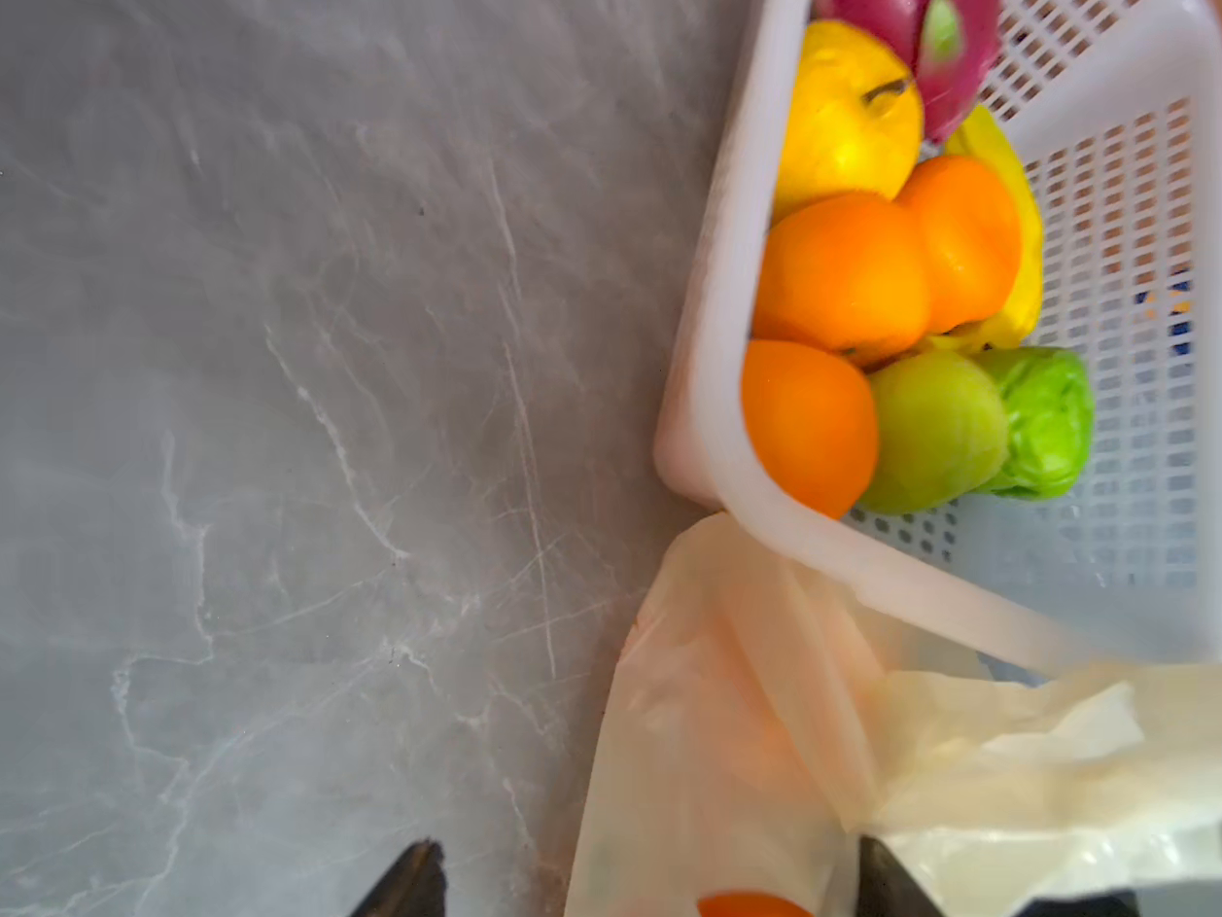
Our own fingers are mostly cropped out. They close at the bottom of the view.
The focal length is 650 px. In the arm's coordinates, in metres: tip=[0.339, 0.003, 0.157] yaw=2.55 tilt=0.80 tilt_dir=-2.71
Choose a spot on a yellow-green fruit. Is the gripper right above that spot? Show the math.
Yellow-green fruit: at (937, 396)
Going straight down, the gripper lands at: (446, 742)
Error right in the image: about 0.167 m
Error up in the image: about 0.119 m
Image right, in the arm's axes = (cos(yaw), sin(yaw)) = (cos(2.55), sin(2.55)) = (-0.830, 0.558)
Image up, in the arm's axes = (-sin(yaw), cos(yaw)) = (-0.558, -0.830)
Move = error right * image right + error up * image up = 0.167 * (-0.830, 0.558) + 0.119 * (-0.558, -0.830) = (-0.205, -0.006) m
Target = tip + move = (0.339, 0.003) + (-0.205, -0.006) = (0.134, -0.003) m
Distance to move = sqrt((-0.205)^2 + (-0.006)^2) = 0.205 m
Lined up (within 0.02 m)? 0.205 >= 0.02, so no
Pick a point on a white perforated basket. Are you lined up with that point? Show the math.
White perforated basket: at (1106, 570)
Going straight down, the gripper lands at: (446, 742)
Error right in the image: about 0.276 m
Error up in the image: about 0.060 m
Image right, in the arm's axes = (cos(yaw), sin(yaw)) = (cos(2.55), sin(2.55)) = (-0.830, 0.558)
Image up, in the arm's axes = (-sin(yaw), cos(yaw)) = (-0.558, -0.830)
Move = error right * image right + error up * image up = 0.276 * (-0.830, 0.558) + 0.060 * (-0.558, -0.830) = (-0.263, 0.104) m
Target = tip + move = (0.339, 0.003) + (-0.263, 0.104) = (0.076, 0.107) m
Distance to move = sqrt((-0.263)^2 + 0.104^2) = 0.283 m
Lined up (within 0.02 m)? 0.283 >= 0.02, so no
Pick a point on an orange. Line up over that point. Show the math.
Orange: at (808, 404)
Going straight down, the gripper lands at: (446, 742)
Error right in the image: about 0.095 m
Error up in the image: about 0.102 m
Image right, in the arm's axes = (cos(yaw), sin(yaw)) = (cos(2.55), sin(2.55)) = (-0.830, 0.558)
Image up, in the arm's axes = (-sin(yaw), cos(yaw)) = (-0.558, -0.830)
Move = error right * image right + error up * image up = 0.095 * (-0.830, 0.558) + 0.102 * (-0.558, -0.830) = (-0.136, -0.032) m
Target = tip + move = (0.339, 0.003) + (-0.136, -0.032) = (0.203, -0.029) m
Distance to move = sqrt((-0.136)^2 + (-0.032)^2) = 0.140 m
Already lined up (within 0.02 m)? 0.140 >= 0.02, so no
